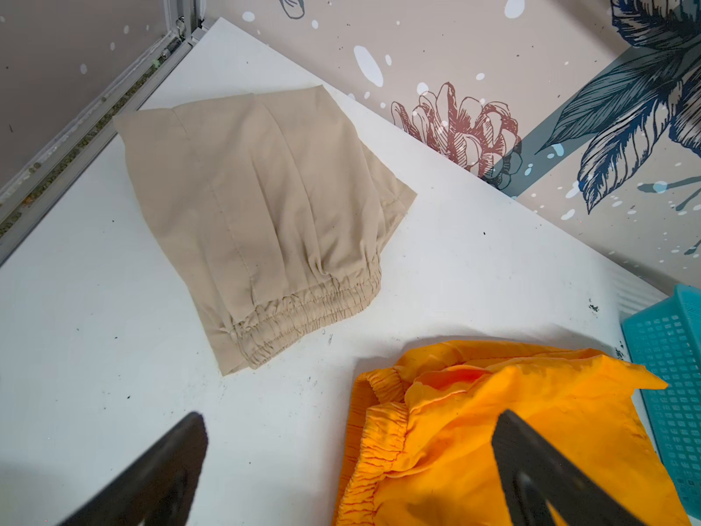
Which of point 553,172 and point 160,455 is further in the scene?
point 553,172

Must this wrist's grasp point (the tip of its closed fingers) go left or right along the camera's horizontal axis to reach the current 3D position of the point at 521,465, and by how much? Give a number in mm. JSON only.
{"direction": "right", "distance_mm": 46}

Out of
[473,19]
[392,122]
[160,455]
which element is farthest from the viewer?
[392,122]

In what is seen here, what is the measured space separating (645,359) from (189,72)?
833mm

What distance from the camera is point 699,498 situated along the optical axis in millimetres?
440

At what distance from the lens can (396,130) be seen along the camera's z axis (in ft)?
1.646

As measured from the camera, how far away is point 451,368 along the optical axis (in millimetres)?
332

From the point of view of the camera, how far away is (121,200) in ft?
0.957

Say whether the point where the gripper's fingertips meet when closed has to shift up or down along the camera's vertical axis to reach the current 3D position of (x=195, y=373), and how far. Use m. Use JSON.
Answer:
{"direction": "down", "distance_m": 0.045}

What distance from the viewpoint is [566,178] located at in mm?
540

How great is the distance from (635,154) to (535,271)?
0.751 ft

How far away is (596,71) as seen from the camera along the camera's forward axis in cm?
40.1

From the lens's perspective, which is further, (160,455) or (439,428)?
(439,428)

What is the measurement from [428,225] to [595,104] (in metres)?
0.293

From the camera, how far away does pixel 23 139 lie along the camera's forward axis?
0.293m

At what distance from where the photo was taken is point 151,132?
10.68 inches

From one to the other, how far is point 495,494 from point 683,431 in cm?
40.8

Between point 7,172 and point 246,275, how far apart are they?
0.266m

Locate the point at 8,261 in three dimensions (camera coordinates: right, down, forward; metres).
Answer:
(-0.281, -0.001, 0.241)

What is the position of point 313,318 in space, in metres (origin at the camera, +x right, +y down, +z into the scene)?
(-0.038, 0.053, 0.301)

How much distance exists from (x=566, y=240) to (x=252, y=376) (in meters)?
0.639

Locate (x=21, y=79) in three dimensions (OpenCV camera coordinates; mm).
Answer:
(-305, -158, 268)

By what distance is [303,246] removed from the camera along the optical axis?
0.985 feet

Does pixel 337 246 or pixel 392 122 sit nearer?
pixel 337 246

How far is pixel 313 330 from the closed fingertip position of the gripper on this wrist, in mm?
213

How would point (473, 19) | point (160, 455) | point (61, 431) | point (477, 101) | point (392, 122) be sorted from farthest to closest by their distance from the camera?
point (392, 122), point (477, 101), point (473, 19), point (61, 431), point (160, 455)

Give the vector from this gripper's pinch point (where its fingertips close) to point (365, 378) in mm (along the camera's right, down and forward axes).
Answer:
(17, 67, 226)
